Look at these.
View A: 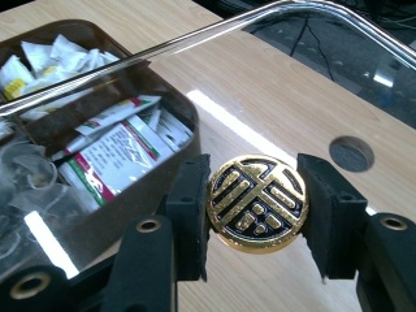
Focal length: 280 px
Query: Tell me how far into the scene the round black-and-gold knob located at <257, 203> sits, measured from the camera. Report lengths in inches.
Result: 3.4 in
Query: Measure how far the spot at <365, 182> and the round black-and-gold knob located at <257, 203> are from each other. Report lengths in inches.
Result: 9.6 in
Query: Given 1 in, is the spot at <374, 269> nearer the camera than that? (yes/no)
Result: no
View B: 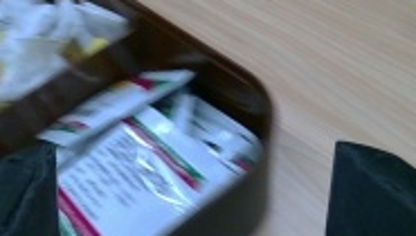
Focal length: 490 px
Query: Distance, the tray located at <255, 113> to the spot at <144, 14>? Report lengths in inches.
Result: 3.8 in
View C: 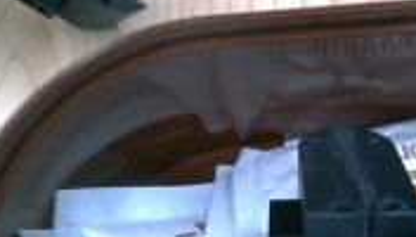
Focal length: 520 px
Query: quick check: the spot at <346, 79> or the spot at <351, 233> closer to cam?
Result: the spot at <351, 233>
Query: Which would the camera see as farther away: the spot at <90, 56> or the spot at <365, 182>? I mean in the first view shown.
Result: the spot at <90, 56>
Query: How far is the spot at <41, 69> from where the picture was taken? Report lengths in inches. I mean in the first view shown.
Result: 13.1 in
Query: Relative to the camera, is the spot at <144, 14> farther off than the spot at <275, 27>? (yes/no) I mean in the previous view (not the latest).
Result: no
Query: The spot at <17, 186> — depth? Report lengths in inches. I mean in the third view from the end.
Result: 9.2 in
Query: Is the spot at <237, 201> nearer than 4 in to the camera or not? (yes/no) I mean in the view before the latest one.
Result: no
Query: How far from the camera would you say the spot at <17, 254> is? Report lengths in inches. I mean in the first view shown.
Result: 8.4 in
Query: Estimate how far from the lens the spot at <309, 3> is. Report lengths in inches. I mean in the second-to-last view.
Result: 15.0 in
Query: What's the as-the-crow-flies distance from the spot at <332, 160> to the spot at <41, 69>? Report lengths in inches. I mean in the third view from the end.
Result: 13.4 in
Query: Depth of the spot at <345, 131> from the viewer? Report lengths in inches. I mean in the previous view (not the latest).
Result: 11.7 in
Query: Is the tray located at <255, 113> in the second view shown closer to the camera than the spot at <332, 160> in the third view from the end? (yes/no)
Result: yes
